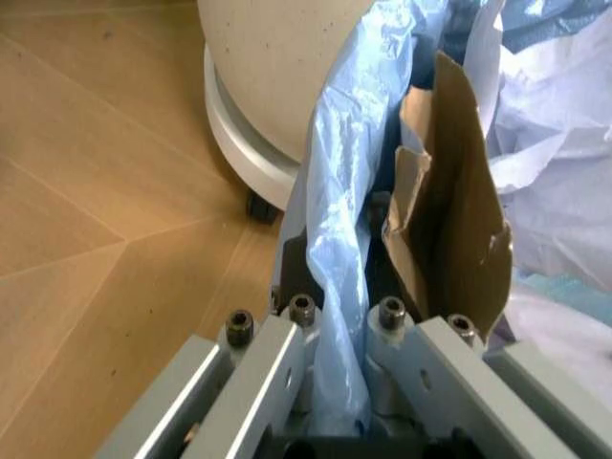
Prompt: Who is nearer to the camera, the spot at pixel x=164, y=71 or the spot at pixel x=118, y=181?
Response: Comparing the spot at pixel x=164, y=71 with the spot at pixel x=118, y=181, the nearer to the camera is the spot at pixel x=118, y=181.

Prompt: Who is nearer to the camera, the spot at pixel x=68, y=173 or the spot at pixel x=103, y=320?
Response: Comparing the spot at pixel x=68, y=173 with the spot at pixel x=103, y=320, the nearer to the camera is the spot at pixel x=103, y=320.

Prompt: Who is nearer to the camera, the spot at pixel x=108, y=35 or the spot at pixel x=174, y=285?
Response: Comparing the spot at pixel x=108, y=35 with the spot at pixel x=174, y=285, the nearer to the camera is the spot at pixel x=174, y=285.

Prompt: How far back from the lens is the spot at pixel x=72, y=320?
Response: The distance between the lens and the spot at pixel x=72, y=320 is 39.7 centimetres.

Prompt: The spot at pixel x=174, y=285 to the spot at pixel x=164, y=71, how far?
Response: The vector from the spot at pixel x=174, y=285 to the spot at pixel x=164, y=71 has a length of 31.9 centimetres.

